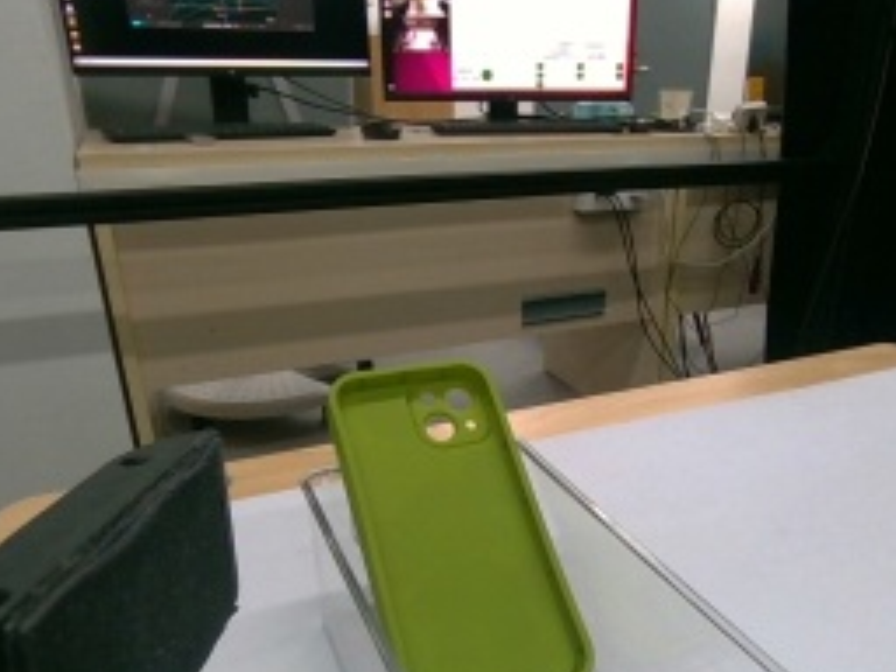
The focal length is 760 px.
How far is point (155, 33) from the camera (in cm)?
149.4
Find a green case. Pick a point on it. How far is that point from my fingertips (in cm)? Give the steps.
Where the fingertips would meet: pixel (570, 461), depth ≈ 11.4 cm
Green case: pixel (491, 645), depth ≈ 29.2 cm
Forward = object depth − fingertip depth = 29.2 − 11.4 = 17.8 cm
Right of the fingertips ≈ -1.5 cm
Down from the fingertips ≈ 8.3 cm
Total distance = √(forward² + right² + down²) = √(17.8² + (-1.5)² + 8.3²) = 19.7 cm
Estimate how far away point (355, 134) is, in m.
1.55
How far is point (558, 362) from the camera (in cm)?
229.3
